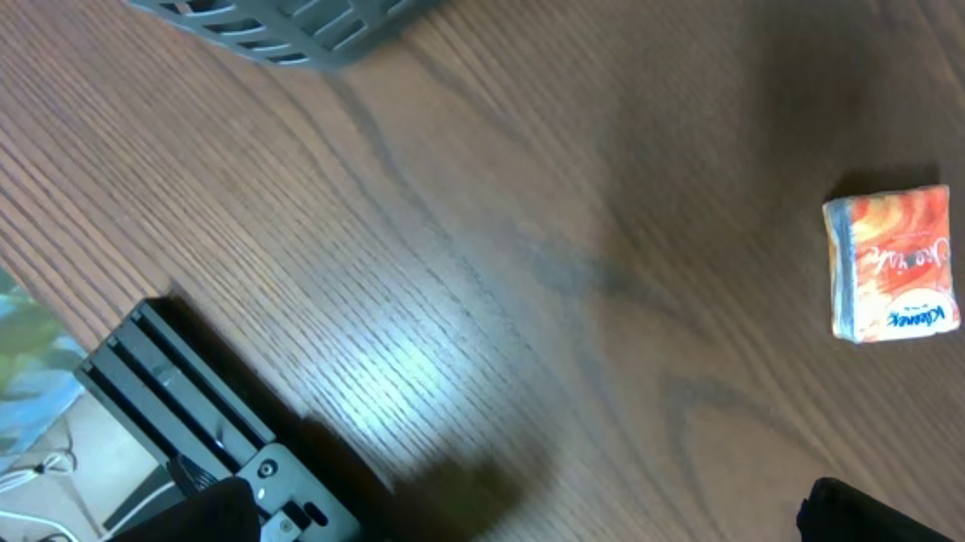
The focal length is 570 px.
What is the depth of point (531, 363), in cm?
31.5
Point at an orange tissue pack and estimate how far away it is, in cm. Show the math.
Position in the image: (889, 226)
Endpoints: (885, 196), (897, 338)
Span in the image = √((897 − 885)² + (338 − 196)²) = 143 px
Actual span ≈ 7.0 cm
Depth = focal length × actual span / span in the image = 570 × 7.0 / 143 = 27.9 cm
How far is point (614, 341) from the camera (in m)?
0.312
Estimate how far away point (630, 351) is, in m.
0.312
